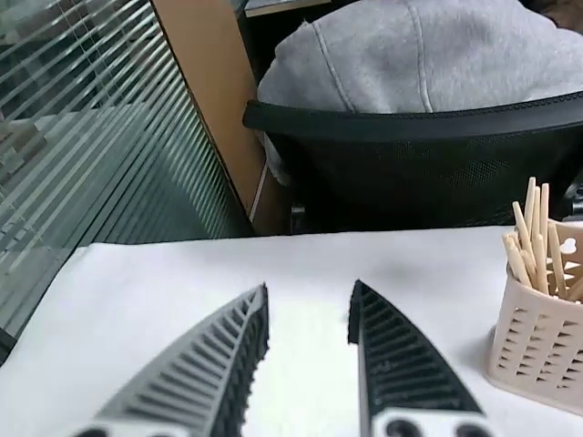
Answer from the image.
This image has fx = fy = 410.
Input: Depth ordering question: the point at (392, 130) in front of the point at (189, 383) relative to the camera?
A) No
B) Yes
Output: A
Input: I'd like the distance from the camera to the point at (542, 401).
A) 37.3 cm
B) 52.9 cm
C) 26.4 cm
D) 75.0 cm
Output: A
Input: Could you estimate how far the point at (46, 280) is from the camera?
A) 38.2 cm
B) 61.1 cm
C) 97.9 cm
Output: B
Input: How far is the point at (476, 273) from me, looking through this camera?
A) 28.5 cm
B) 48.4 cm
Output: B
